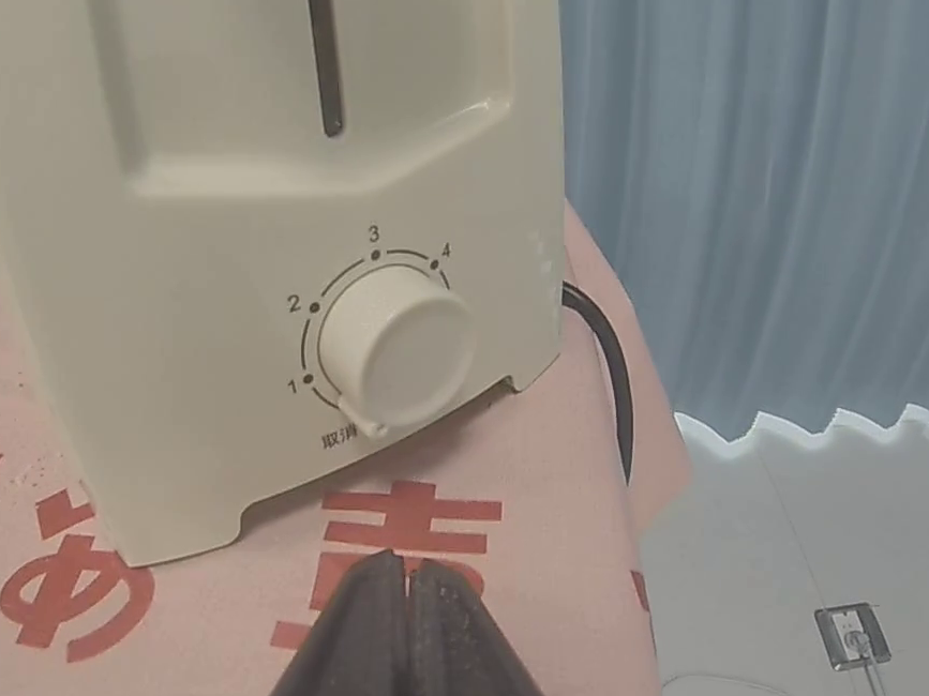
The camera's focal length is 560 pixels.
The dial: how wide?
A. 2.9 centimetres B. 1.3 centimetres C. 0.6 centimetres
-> A
